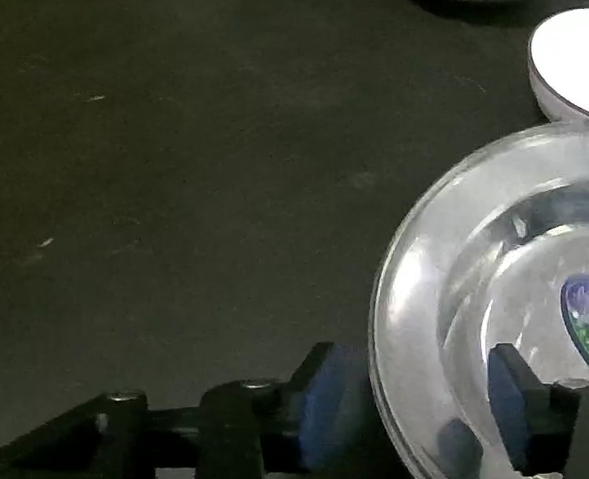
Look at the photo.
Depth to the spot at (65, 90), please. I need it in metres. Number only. 0.334
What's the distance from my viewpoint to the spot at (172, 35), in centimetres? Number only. 34.9
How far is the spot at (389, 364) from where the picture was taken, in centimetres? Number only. 16.4
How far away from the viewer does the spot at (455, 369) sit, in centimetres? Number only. 17.3
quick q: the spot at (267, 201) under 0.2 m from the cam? no
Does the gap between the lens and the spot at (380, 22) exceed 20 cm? yes
